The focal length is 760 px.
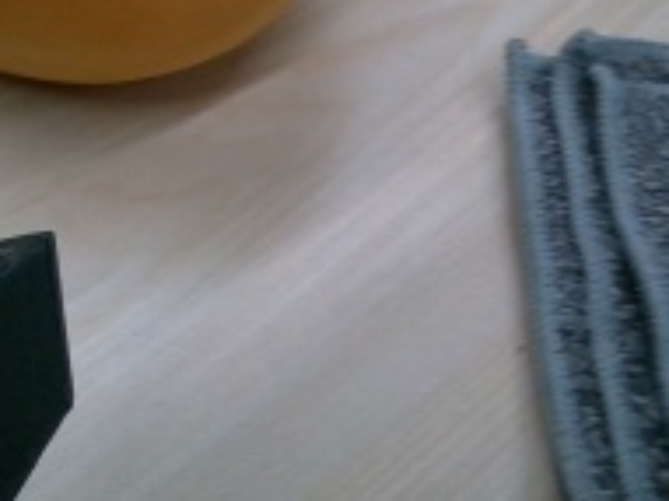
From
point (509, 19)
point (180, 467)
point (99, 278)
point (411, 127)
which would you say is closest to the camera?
point (180, 467)

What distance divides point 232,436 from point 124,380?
0.026m

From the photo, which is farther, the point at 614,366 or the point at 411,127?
the point at 411,127

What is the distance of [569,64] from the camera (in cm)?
19.9

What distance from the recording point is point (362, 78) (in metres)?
0.202

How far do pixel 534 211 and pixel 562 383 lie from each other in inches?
1.64

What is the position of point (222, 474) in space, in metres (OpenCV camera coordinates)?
(-0.021, 0.043, 0.150)

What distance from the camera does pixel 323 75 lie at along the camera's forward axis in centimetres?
20.2

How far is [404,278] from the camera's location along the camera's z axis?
0.563 feet

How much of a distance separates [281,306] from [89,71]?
0.069 metres

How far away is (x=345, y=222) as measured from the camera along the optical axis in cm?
17.9

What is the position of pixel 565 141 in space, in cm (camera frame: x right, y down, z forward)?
(5.8, -2.7, 18.6)

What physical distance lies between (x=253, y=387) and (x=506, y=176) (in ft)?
0.261

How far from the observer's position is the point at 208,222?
179 millimetres

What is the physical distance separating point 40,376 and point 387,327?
0.094 metres

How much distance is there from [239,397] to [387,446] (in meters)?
0.031

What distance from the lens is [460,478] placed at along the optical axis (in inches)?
5.88

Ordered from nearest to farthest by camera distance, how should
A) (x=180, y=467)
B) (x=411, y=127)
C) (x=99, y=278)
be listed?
(x=180, y=467) < (x=99, y=278) < (x=411, y=127)

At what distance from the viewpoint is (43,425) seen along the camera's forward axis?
8.3 centimetres

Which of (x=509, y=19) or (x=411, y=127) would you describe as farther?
(x=509, y=19)

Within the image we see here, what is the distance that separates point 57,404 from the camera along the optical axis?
0.282 ft

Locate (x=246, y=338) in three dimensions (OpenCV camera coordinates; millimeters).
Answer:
(-18, 19, 164)
